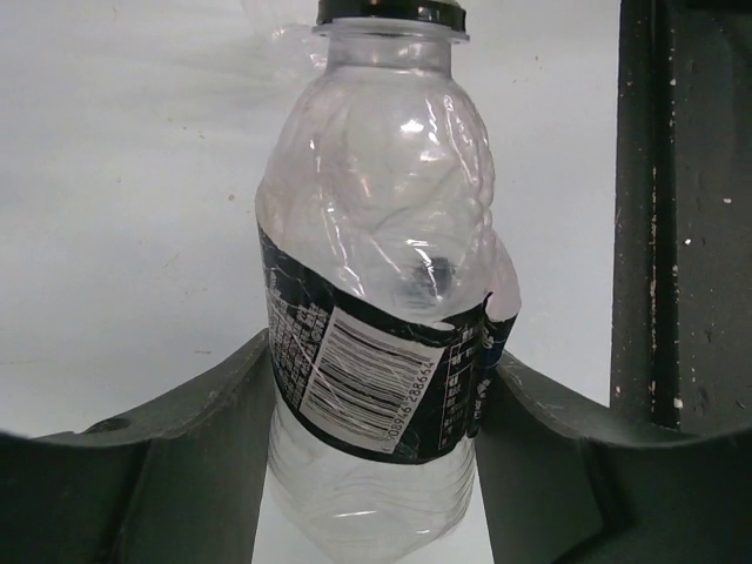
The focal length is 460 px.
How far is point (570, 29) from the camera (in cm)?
32.9
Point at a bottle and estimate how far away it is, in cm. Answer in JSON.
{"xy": [393, 293], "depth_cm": 8.9}
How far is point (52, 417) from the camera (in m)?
0.273
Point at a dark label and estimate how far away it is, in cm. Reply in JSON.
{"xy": [382, 387], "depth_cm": 9.7}
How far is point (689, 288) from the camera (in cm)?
26.3
